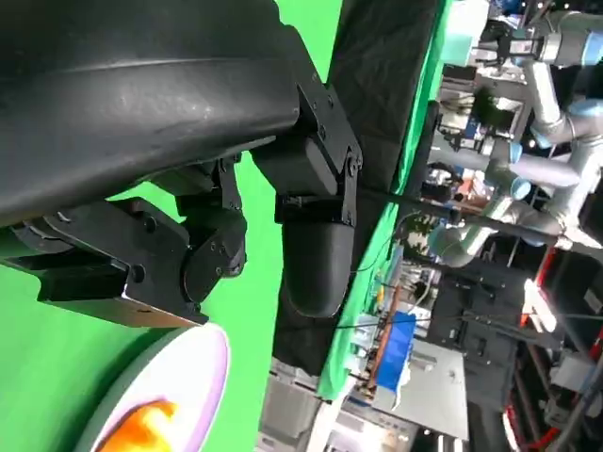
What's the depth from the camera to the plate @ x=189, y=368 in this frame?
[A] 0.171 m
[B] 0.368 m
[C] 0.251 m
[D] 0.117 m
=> B
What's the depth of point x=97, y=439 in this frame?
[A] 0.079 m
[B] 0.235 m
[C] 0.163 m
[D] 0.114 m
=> B
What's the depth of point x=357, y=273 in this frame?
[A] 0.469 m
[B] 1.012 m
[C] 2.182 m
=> B
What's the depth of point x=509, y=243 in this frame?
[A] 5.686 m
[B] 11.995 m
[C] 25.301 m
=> A
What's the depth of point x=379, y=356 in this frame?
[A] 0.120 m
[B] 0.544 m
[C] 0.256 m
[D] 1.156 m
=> D
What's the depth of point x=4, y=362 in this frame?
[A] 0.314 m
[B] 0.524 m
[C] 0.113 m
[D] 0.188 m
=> D
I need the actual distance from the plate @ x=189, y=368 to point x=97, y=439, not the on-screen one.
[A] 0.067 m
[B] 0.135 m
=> B
